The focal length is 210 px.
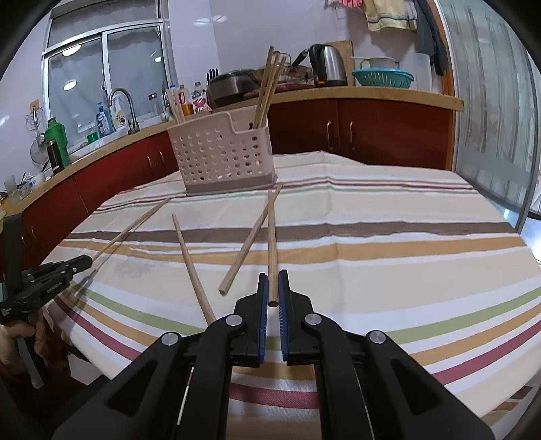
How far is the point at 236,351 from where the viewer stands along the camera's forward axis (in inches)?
2.49

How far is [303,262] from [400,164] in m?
0.572

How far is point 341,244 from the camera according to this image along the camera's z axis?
0.682 ft

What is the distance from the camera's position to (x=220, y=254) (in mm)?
229

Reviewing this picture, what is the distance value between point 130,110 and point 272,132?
1.004 meters

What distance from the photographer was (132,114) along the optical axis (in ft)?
3.192

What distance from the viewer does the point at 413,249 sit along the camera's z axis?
181 mm

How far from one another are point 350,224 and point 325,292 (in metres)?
0.102

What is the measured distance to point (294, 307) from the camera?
0.085 metres

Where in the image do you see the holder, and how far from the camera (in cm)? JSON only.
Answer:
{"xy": [221, 152], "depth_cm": 33.6}

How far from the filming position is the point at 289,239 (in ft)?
0.760

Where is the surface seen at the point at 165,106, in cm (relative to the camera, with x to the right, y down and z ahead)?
(-76.4, -88.5, 116.9)

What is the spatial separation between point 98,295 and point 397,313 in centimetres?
32.7

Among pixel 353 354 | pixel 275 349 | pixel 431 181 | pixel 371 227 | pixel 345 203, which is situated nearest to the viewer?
pixel 353 354

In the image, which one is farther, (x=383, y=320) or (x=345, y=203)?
(x=345, y=203)

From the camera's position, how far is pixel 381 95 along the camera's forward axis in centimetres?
45.8

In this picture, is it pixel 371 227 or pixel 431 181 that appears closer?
pixel 371 227

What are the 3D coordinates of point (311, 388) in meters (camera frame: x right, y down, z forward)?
(0.025, 0.100, 0.100)
